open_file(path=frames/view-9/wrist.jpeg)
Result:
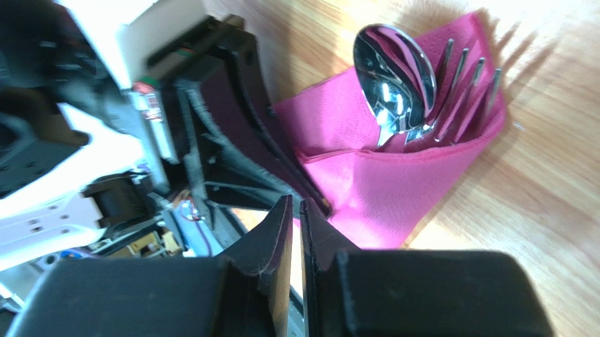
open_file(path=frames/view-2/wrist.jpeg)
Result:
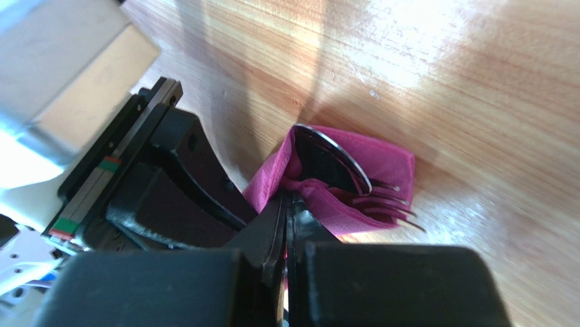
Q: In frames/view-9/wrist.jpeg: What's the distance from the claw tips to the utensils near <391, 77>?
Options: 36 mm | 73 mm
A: 73 mm
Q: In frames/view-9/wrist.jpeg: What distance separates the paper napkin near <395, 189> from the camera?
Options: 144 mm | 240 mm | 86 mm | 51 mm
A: 144 mm
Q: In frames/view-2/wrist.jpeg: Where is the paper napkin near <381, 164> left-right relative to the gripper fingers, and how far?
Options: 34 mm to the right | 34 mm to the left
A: 34 mm to the right
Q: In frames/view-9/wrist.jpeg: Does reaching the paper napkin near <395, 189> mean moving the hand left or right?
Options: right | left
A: right
